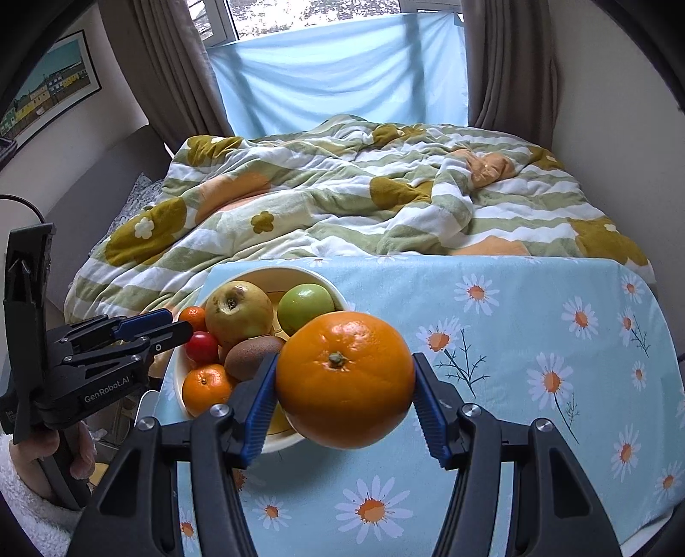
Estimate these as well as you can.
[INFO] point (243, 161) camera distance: 74.1 centimetres
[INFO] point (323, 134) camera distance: 97.4 centimetres
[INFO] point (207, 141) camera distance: 82.7 centimetres
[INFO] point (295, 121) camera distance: 122.6 centimetres
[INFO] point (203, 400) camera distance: 19.2 centimetres
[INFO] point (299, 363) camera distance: 9.5 centimetres
